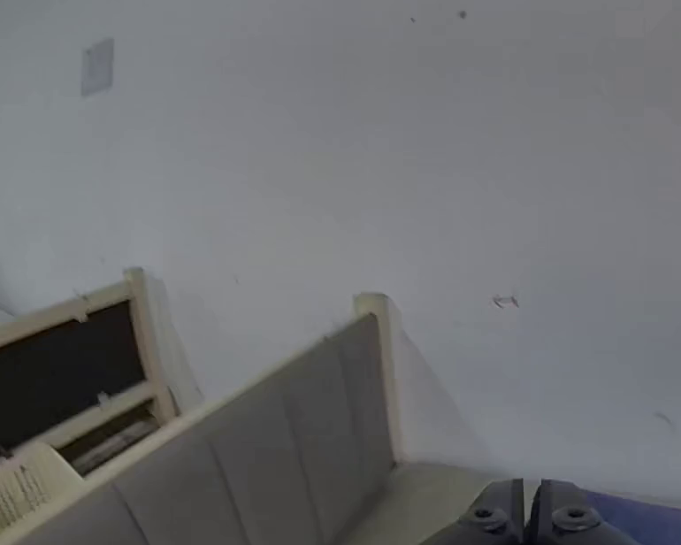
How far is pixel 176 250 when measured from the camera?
1492 millimetres

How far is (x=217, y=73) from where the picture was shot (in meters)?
1.254

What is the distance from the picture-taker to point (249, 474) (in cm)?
70.2

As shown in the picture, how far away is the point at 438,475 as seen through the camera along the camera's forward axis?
3.342ft

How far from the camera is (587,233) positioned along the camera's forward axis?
0.815 metres

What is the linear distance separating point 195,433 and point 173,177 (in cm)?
96.3

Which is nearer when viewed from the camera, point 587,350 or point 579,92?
point 579,92

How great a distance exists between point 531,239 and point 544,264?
5.3 centimetres

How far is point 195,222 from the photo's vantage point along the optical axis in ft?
4.633

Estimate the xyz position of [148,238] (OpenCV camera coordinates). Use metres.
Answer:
(-0.621, -0.102, 1.569)

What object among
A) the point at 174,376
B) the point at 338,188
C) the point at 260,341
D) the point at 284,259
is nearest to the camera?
the point at 338,188

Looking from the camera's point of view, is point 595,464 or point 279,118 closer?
point 595,464

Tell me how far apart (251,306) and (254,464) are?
2.209 feet

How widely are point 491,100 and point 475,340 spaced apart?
1.578 ft

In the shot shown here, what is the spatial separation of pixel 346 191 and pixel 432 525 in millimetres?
700

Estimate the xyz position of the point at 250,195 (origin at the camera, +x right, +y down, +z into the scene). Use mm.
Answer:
(-230, -187, 1261)

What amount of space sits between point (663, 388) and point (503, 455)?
39.1 cm

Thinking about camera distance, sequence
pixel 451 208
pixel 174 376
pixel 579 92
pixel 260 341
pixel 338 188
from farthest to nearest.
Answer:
pixel 174 376, pixel 260 341, pixel 338 188, pixel 451 208, pixel 579 92

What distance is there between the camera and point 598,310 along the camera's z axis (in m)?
0.835

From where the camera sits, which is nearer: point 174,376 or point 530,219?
point 530,219

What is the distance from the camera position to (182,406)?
5.551ft

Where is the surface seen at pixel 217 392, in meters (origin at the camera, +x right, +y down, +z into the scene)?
(-0.399, 0.361, 1.549)

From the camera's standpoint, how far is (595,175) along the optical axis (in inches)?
30.85
